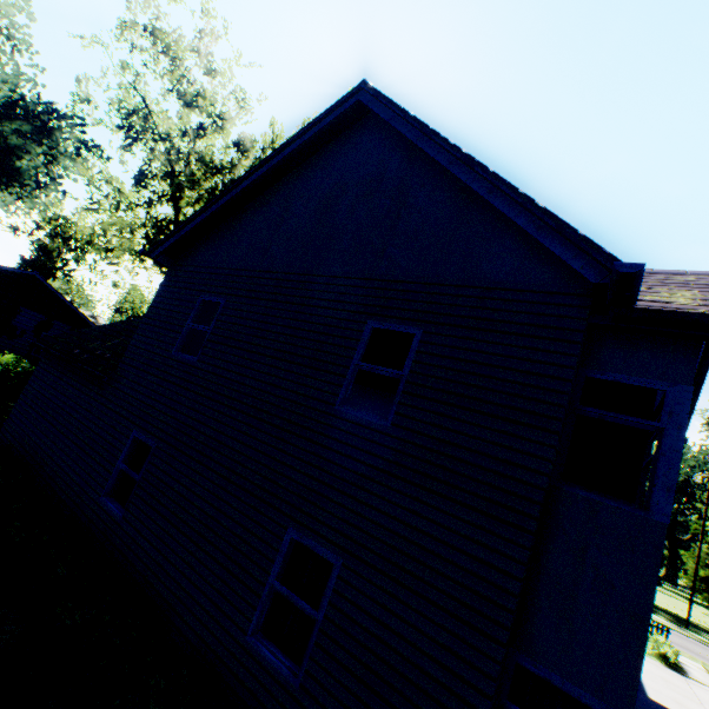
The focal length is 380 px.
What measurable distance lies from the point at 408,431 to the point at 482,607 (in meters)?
2.16

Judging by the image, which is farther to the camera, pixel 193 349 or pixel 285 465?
pixel 193 349

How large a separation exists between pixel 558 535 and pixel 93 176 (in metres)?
34.2

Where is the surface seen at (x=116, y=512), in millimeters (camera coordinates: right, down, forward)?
(-4962, 3285, 7714)

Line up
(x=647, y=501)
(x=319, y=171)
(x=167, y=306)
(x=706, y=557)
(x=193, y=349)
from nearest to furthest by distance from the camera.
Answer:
(x=647, y=501)
(x=319, y=171)
(x=167, y=306)
(x=193, y=349)
(x=706, y=557)

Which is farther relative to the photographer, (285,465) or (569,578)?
(285,465)

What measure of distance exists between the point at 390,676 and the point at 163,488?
17.2ft

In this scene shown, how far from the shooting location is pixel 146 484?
7.61m

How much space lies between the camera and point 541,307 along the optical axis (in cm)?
513

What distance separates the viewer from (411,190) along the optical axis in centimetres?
712

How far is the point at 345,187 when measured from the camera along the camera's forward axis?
8099 millimetres

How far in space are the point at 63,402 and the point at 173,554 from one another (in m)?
6.96

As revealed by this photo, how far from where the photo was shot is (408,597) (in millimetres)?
4568

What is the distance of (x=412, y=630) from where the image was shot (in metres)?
4.42

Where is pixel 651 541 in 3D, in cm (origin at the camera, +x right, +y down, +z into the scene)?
(322, 202, 415)

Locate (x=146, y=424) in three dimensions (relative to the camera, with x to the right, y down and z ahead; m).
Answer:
(-4.68, 1.57, 8.36)

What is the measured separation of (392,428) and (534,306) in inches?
101

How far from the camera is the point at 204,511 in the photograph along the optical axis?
660cm

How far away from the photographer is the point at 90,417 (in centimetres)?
963

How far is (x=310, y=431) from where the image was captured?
616 centimetres

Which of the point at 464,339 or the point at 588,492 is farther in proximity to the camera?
the point at 464,339

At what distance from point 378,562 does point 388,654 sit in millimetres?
952

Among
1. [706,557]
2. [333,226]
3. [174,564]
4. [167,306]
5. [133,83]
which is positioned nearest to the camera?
[174,564]
